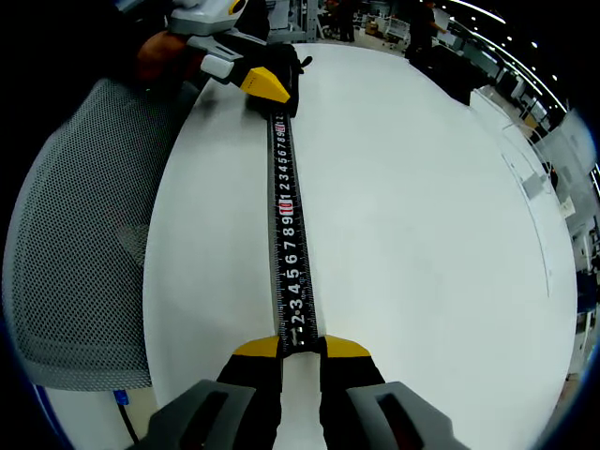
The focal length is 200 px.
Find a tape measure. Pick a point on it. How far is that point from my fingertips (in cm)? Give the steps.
Where the fingertips would meet: pixel (307, 328), depth ≈ 12.5 cm
Tape measure: pixel (291, 267), depth ≈ 12.2 cm
Forward = object depth - fingertip depth = 12.2 - 12.5 = -0.3 cm
Right of the fingertips ≈ -1.1 cm
Down from the fingertips ≈ -4.3 cm
Straight-line distance = √(forward² + right² + down²) = √((-0.3)² + (-1.1)² + (-4.3)²) = 4.4 cm
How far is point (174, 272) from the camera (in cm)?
13.9
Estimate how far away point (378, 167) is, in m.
0.177
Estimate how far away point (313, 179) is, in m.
0.170
